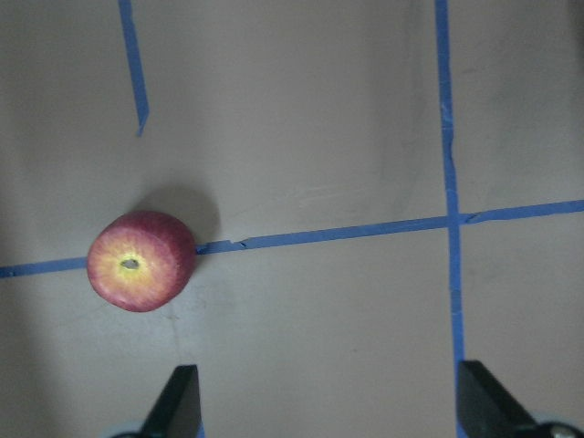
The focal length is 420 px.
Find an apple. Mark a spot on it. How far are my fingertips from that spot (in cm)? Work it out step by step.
Where the fingertips would meet: pixel (325, 371), depth ≈ 16.0 cm
Apple: pixel (142, 257), depth ≈ 30.0 cm
Ahead = object depth − fingertip depth = 30.0 − 16.0 = 14.0 cm
Right of the fingertips ≈ -11.9 cm
Down from the fingertips ≈ -3.0 cm
Total distance = √(ahead² + right² + down²) = √(14.0² + (-11.9)² + (-3.0)²) = 18.6 cm
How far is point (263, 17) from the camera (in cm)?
32.5
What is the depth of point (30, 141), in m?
0.344
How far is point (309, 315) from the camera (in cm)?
37.4
